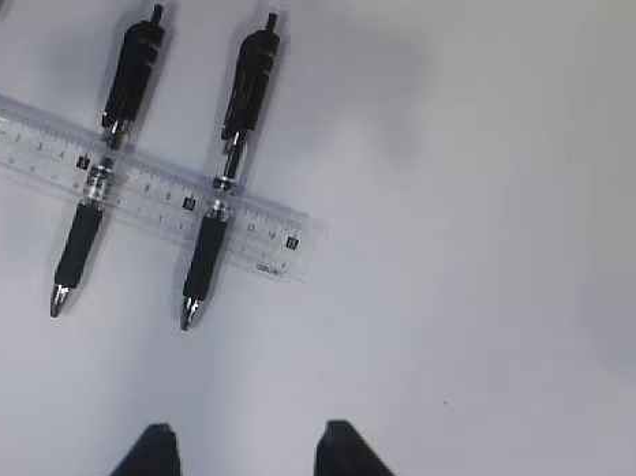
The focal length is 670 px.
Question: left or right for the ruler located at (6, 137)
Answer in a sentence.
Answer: Relative to my fingers, the ruler located at (6, 137) is on my left.

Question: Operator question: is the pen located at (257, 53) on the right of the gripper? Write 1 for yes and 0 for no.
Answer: 1

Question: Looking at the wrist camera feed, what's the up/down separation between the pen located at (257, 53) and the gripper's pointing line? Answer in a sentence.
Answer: The up/down offset of the pen located at (257, 53) from the tool axis, in the gripper frame, is 5cm up.

